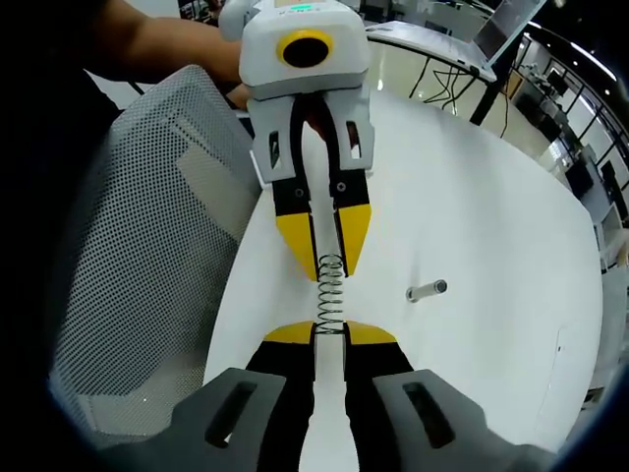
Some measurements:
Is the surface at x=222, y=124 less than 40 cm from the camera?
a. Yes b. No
a. Yes
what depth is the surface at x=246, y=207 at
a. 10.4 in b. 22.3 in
a. 10.4 in
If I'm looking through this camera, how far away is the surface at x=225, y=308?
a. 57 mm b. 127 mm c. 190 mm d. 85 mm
c. 190 mm
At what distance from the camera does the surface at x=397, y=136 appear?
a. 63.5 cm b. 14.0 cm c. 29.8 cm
c. 29.8 cm
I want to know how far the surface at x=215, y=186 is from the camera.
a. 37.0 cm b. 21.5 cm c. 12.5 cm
b. 21.5 cm
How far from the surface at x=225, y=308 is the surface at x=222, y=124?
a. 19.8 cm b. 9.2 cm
a. 19.8 cm
